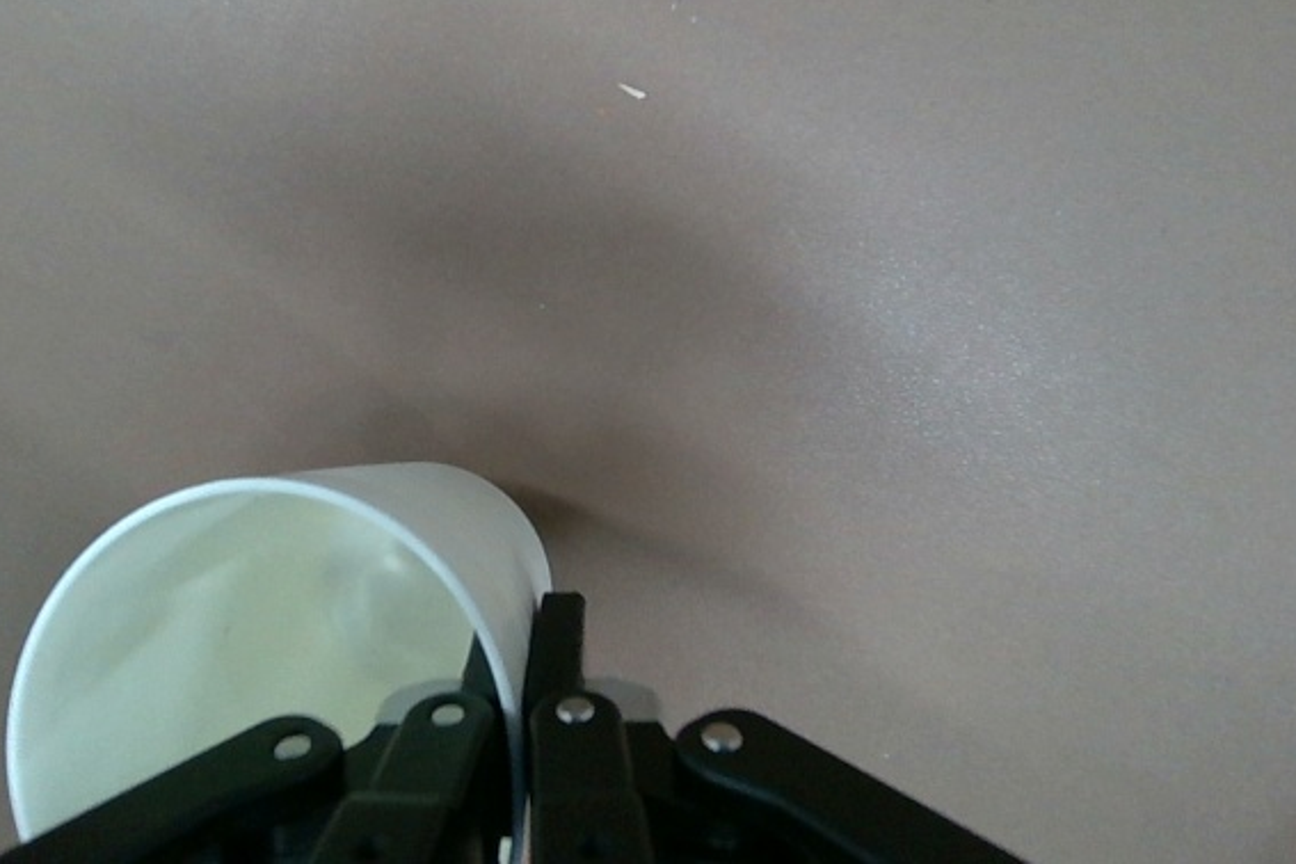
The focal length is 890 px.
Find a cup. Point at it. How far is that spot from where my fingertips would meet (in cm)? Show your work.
Where the fingertips would meet: pixel (532, 641), depth ≈ 16.4 cm
Cup: pixel (243, 602), depth ≈ 17.8 cm
Forward = object depth - fingertip depth = 17.8 - 16.4 = 1.4 cm
Right of the fingertips ≈ -5.9 cm
Down from the fingertips ≈ -0.2 cm
Total distance = √(forward² + right² + down²) = √(1.4² + (-5.9)² + (-0.2)²) = 6.1 cm
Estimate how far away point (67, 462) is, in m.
0.223
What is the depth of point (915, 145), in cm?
19.1
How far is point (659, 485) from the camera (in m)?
0.203
